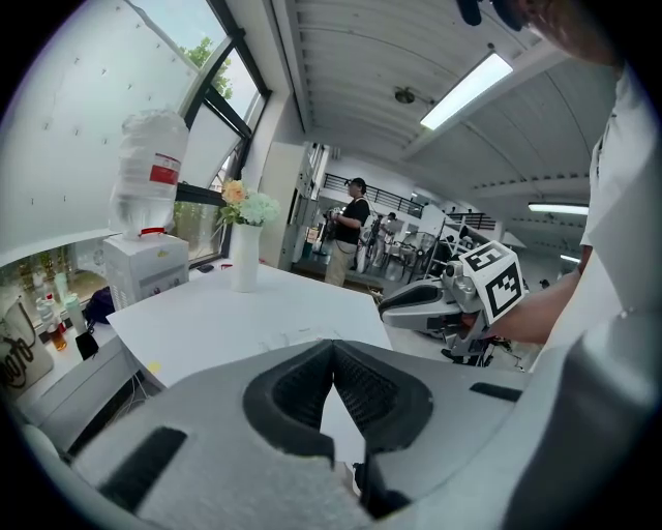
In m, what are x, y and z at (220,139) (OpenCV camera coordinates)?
(-1.124, -1.279, 1.144)

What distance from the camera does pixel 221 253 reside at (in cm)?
168.8

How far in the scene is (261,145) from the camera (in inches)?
58.81

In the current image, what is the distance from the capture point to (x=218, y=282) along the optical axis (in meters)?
0.523

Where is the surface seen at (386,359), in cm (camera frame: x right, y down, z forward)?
(2.9, 5.0, 7.2)

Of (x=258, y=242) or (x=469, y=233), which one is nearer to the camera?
(x=258, y=242)

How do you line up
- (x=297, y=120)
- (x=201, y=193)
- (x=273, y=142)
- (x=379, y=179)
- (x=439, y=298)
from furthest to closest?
(x=379, y=179) > (x=297, y=120) > (x=273, y=142) > (x=201, y=193) > (x=439, y=298)

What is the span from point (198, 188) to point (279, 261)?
1154mm

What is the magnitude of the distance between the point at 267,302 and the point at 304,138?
339.6 centimetres

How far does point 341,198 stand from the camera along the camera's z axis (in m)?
4.604

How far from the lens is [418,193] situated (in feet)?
13.987

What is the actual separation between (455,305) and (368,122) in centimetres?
312.8

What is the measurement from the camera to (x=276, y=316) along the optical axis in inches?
17.59

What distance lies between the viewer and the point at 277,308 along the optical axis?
48.6cm

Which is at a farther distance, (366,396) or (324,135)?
(324,135)

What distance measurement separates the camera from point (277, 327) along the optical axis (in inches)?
15.75

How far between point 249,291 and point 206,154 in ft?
5.114

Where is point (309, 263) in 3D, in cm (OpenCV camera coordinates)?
(-41.7, -1.3, 307.5)

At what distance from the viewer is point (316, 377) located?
79 millimetres

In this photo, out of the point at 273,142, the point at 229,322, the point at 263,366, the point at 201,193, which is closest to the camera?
the point at 263,366

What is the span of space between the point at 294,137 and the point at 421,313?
299.2 centimetres

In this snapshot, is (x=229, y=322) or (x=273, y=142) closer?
(x=229, y=322)

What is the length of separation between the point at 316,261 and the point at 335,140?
2.516 metres
